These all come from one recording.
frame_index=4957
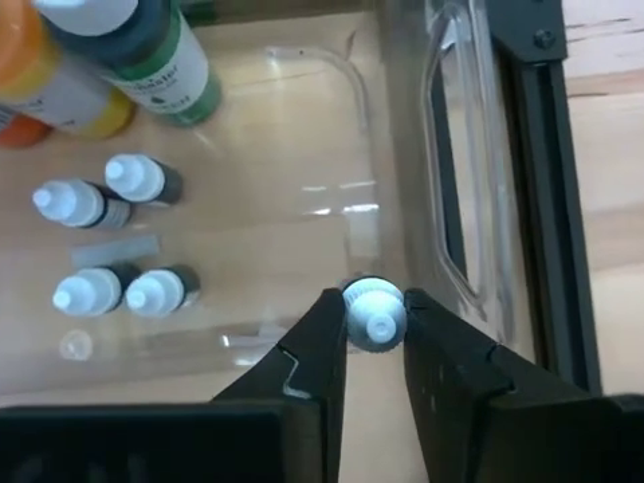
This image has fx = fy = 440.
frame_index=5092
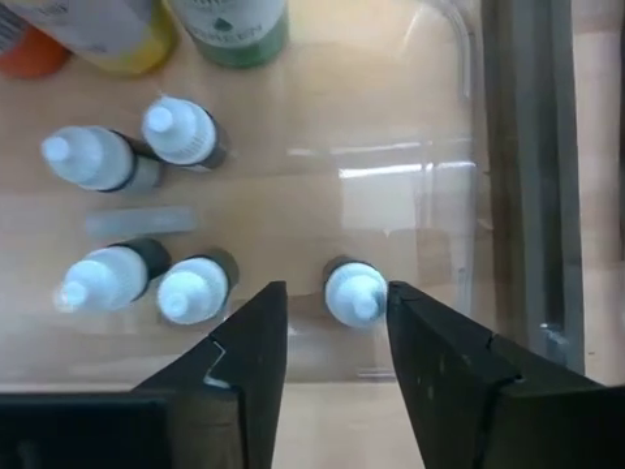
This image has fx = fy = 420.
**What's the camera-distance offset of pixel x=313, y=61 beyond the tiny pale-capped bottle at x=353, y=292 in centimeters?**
3

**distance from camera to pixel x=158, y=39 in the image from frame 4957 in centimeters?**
14

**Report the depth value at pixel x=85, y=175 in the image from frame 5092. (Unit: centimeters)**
11

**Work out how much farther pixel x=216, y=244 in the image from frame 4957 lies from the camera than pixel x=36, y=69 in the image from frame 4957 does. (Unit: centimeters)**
7

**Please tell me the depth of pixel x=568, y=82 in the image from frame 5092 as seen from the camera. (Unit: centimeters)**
14

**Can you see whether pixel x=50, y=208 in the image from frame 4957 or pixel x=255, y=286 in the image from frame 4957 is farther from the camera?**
pixel x=255, y=286 in the image from frame 4957

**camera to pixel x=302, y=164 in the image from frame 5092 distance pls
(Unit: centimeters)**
16

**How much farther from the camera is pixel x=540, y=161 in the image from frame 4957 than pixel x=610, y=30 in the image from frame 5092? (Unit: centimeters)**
4

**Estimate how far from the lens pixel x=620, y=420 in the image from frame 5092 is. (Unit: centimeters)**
4

